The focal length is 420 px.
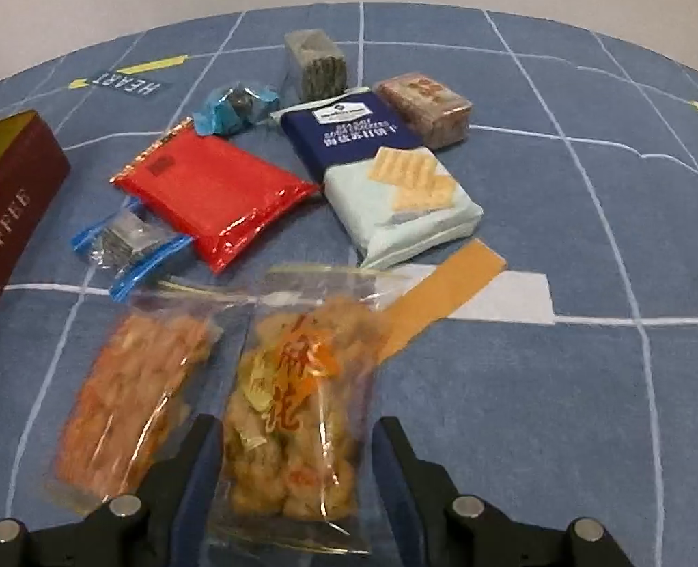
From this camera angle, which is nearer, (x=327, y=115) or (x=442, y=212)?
(x=442, y=212)

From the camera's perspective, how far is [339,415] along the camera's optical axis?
104 mm

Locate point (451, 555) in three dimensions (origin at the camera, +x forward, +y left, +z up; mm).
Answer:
(65, -21, -50)

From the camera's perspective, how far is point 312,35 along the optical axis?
0.775 ft

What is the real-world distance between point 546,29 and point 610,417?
1.270ft

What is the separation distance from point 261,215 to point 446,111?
0.107m

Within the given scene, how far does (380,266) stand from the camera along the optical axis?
162 millimetres

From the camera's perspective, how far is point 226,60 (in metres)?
0.302

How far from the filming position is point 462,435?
5.05 inches

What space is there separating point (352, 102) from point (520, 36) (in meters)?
0.231

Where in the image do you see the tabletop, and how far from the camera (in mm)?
(645, 423), 124 mm

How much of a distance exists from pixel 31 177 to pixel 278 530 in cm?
23.7

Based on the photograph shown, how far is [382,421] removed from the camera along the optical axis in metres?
0.106

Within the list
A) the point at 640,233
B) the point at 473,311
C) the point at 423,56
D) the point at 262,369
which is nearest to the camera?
the point at 262,369

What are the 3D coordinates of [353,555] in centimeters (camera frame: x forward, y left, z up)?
(10.7, -0.4, -8.0)

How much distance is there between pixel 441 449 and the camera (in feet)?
0.413

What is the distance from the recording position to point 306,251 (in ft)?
0.573

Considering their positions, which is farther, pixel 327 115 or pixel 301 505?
pixel 327 115
